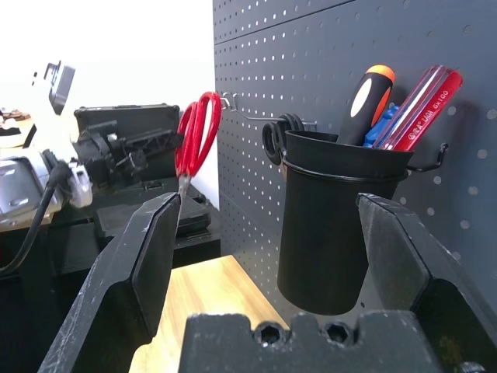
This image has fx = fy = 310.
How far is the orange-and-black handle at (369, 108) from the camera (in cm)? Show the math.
True size ~ 2.3 cm
Endpoints: (352, 99), (381, 114)
Size in the image = sqrt((381 - 352)**2 + (114 - 99)**2) = 33 px
Depth = focal length * true size / size in the image = 310 * 2.3 / 33 = 21.6 cm
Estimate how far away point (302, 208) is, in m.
0.198
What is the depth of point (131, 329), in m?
0.083
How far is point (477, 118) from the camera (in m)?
0.192
